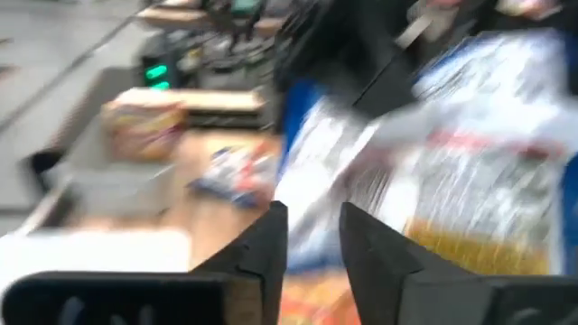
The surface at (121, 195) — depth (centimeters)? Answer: About 42.3cm.
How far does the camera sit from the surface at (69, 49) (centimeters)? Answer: About 305.1cm.
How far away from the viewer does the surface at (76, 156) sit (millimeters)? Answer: About 425mm.
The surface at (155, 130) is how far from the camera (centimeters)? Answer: About 51.4cm.
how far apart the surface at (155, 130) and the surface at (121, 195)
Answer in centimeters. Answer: About 14.0cm.
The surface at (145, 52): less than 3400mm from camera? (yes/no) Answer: Yes.
